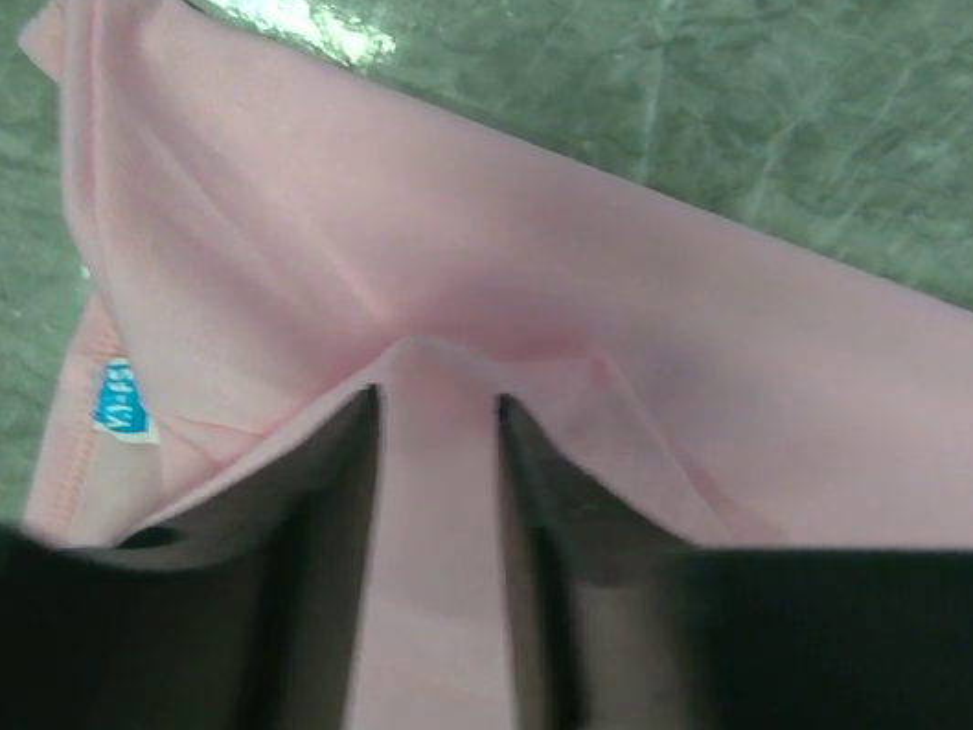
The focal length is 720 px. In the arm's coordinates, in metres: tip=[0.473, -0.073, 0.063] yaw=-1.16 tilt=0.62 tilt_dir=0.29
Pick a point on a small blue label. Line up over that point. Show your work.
Small blue label: at (120, 412)
Going straight down, the gripper lands at: (431, 345)
Error right in the image ≈ -0.085 m
Error up in the image ≈ -0.018 m
Image right, in the arm's axes = (cos(yaw), sin(yaw)) = (cos(-1.16), sin(-1.16)) = (0.399, -0.917)
Image up, in the arm's axes = (-sin(yaw), cos(yaw)) = (0.917, 0.399)
Move = error right × image right + error up × image up = -0.085 × (0.399, -0.917) + (-0.018) × (0.917, 0.399) = (-0.050, 0.071) m
Goal = tip + move = (0.473, -0.073) + (-0.050, 0.071) = (0.423, -0.002) m
Distance to move = √((-0.050)² + 0.071²) = 0.087 m
Lined up already (within 0.02 m)? 0.087 ≥ 0.02, so no
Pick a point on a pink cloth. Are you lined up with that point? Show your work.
Pink cloth: at (298, 236)
Going straight down, the gripper lands at: (431, 345)
Error right in the image ≈ -0.034 m
Error up in the image ≈ 0.029 m
Image right, in the arm's axes = (cos(yaw), sin(yaw)) = (cos(-1.16), sin(-1.16)) = (0.399, -0.917)
Image up, in the arm's axes = (-sin(yaw), cos(yaw)) = (0.917, 0.399)
Move = error right × image right + error up × image up = -0.034 × (0.399, -0.917) + 0.029 × (0.917, 0.399) = (0.013, 0.043) m
Goal = tip + move = (0.473, -0.073) + (0.013, 0.043) = (0.486, -0.030) m
Distance to move = √(0.013² + 0.043²) = 0.045 m
Lined up (within 0.02 m)? 0.045 ≥ 0.02, so no
